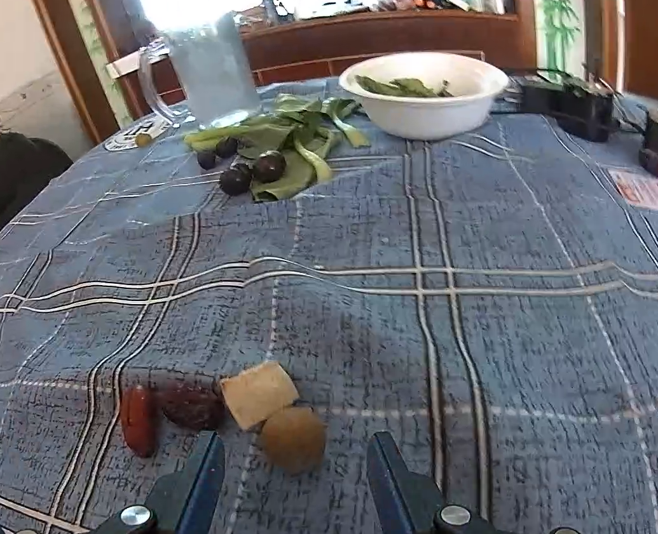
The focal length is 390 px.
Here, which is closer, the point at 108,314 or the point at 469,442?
the point at 469,442

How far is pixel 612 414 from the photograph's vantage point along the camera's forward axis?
0.114 meters

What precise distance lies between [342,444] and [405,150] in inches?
9.69

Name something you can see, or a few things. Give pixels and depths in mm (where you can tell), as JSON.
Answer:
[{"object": "pale chunk", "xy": [259, 400], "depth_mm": 127}, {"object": "glass jug", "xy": [211, 72]}, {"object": "brown round fruit", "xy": [294, 440], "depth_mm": 115}, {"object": "white bowl", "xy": [424, 94]}]

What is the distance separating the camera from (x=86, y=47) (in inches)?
43.98

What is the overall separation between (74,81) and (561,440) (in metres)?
1.627

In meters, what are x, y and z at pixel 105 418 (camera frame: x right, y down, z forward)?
(-0.102, 0.066, 0.148)

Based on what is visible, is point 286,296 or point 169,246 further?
point 169,246

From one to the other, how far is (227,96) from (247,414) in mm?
365

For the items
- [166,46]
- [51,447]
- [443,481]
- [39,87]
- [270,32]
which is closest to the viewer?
[443,481]

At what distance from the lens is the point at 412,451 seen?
0.398 feet

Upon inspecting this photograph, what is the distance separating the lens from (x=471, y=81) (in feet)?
1.082

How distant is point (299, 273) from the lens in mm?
196

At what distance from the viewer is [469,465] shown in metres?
0.112

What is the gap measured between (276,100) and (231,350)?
1.098ft

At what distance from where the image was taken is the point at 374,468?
94mm

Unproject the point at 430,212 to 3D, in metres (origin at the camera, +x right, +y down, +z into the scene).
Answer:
(0.061, -0.034, 0.229)

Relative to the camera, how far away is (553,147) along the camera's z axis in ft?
0.968
